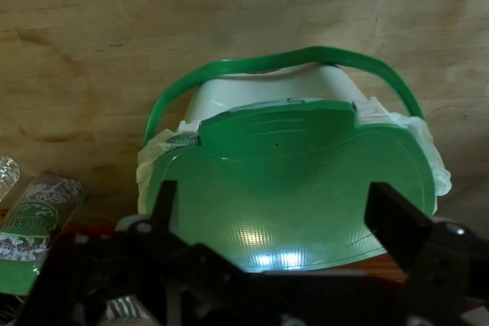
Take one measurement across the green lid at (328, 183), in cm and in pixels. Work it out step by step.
Real span ≈ 23.2 cm
Endpoints: (147, 206), (431, 170)
Span in pixels = √((431 - 147)² + (206 - 170)²) = 286 px
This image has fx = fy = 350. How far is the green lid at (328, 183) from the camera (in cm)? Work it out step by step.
Depth = focal length × real span / span in pixels = 350 × 23.2 / 286 = 28.4 cm
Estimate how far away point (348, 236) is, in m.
0.316
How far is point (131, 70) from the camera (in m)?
0.494
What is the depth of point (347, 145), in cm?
26.7
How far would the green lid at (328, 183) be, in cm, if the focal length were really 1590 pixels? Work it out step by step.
Depth = focal length × real span / span in pixels = 1590 × 23.2 / 286 = 129.0 cm
